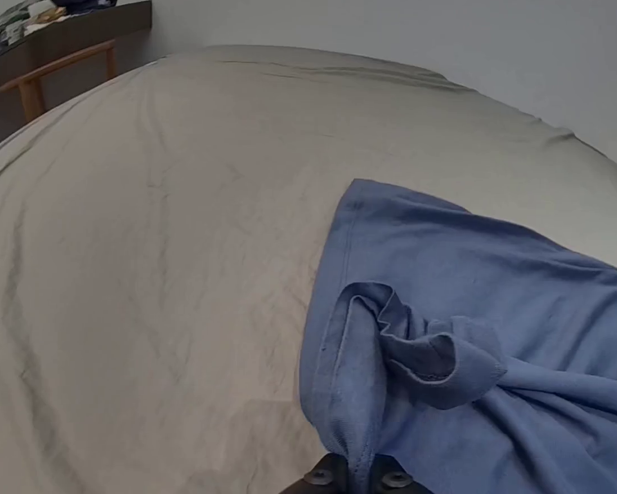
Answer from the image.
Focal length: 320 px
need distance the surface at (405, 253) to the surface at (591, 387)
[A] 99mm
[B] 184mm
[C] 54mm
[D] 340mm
B
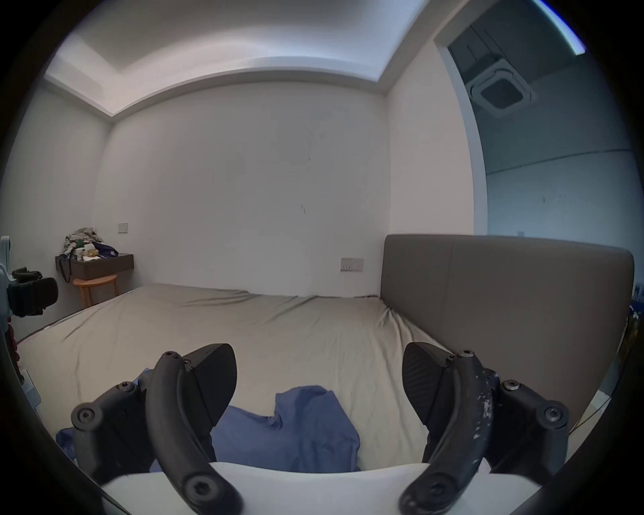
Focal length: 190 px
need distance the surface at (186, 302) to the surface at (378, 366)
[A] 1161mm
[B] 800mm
A
